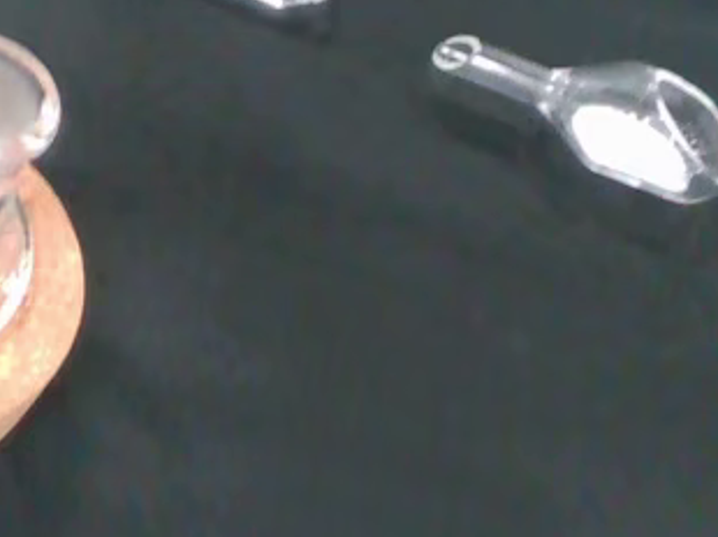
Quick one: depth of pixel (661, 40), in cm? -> approx. 49.1 cm
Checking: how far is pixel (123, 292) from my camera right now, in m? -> approx. 0.341 m
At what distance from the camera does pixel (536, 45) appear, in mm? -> approx. 458 mm
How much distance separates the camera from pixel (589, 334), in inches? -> approx. 16.2 in
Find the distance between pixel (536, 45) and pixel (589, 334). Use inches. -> approx. 4.0 in
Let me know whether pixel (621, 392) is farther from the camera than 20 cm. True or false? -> true
